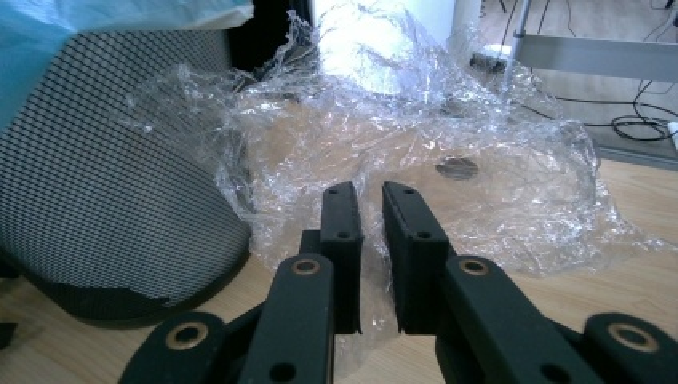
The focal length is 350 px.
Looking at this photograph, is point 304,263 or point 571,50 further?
point 571,50

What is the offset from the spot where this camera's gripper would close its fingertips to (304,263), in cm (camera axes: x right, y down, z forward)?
(-1.6, 0.8, -4.1)

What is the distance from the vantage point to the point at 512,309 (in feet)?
0.191

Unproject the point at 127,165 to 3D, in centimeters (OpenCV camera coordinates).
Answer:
(-12.8, -1.6, 21.0)

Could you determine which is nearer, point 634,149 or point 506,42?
point 634,149

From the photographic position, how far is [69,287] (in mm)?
248

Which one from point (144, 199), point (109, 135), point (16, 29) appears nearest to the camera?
point (16, 29)

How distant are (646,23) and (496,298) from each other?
10.731 ft

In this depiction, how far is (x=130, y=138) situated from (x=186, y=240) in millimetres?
94

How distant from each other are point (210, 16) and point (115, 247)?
0.166 meters

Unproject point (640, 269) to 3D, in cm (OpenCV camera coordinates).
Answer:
(25.4, 6.6, 29.1)

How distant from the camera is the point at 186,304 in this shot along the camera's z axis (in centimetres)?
28.5

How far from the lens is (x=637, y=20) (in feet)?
7.893

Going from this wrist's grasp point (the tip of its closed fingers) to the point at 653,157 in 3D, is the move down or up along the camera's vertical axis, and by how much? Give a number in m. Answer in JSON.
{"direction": "up", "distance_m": 0.146}

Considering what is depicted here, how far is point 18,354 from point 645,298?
0.482 m

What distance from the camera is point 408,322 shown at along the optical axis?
78mm

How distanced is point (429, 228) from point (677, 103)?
2.314m

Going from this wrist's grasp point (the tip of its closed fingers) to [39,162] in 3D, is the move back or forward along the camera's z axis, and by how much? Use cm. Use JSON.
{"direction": "forward", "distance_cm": 7.0}

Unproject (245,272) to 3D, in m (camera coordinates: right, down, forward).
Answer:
(-0.084, 0.074, 0.316)

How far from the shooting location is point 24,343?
10.51 inches

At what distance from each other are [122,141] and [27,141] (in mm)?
41

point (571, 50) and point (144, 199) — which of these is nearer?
point (144, 199)

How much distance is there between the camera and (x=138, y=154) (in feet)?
0.692

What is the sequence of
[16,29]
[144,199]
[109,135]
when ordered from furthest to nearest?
[144,199]
[109,135]
[16,29]

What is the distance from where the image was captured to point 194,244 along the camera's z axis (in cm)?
27.3

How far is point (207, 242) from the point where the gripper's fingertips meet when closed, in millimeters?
207

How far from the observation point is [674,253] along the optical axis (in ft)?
0.987
